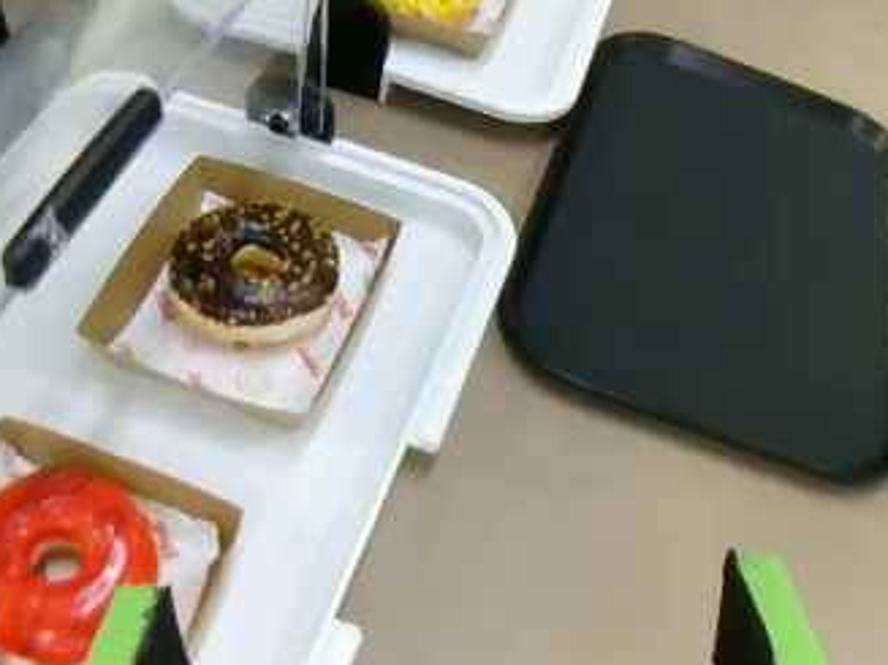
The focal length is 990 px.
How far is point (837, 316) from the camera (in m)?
0.587
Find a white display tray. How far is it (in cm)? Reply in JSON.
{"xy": [528, 77], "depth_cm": 68.6}
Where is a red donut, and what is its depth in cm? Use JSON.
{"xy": [58, 511], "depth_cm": 42.1}
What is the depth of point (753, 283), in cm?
59.6
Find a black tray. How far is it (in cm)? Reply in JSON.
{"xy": [715, 280], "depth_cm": 59.2}
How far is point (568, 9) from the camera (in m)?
0.748
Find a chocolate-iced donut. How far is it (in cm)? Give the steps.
Pixel: (256, 261)
Endpoints: (169, 274), (338, 274)
Span in the image = 338 - 169 = 169 px
Real span ~ 9.0 cm
Depth = focal length * real span / span in the image = 990 * 9.0 / 169 = 52.7 cm
